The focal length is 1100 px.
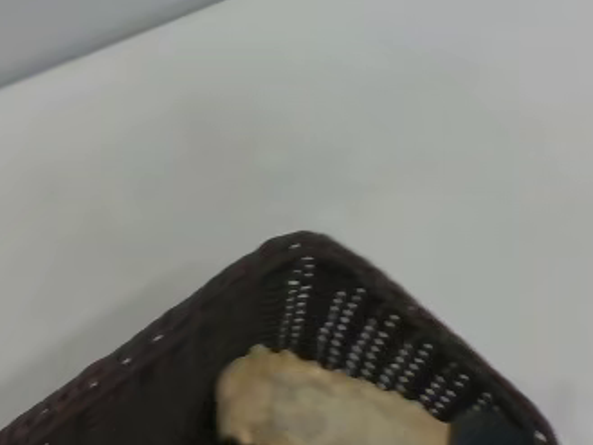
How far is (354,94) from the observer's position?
849 mm

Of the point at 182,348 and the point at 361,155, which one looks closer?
the point at 182,348

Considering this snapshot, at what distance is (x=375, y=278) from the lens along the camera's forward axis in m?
0.605

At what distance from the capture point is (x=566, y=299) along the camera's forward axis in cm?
75.1

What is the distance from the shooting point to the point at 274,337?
642mm

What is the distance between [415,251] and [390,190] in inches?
2.25

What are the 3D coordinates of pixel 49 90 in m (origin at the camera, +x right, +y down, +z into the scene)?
(-0.176, -0.094, 0.793)

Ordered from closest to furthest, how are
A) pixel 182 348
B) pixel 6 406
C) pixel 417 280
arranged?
pixel 182 348 → pixel 6 406 → pixel 417 280

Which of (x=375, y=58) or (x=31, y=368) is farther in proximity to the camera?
(x=375, y=58)

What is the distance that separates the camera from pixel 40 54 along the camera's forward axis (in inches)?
31.62

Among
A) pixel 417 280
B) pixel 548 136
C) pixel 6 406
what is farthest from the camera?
pixel 548 136

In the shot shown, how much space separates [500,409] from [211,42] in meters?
0.410

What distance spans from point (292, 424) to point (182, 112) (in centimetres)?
29.9

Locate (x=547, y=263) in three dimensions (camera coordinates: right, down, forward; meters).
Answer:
(0.175, 0.029, 0.769)

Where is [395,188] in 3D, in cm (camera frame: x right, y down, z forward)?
(7.1, -2.5, 79.3)

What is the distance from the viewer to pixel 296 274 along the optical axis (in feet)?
2.021

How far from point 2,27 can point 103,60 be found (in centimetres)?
8.8

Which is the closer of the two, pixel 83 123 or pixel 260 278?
pixel 260 278

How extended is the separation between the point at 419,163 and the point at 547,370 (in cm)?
18.8

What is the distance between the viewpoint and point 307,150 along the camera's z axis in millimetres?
802

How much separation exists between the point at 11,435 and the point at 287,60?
0.439 m

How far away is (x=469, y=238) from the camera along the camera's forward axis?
30.41 inches

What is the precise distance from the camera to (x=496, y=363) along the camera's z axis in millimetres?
704
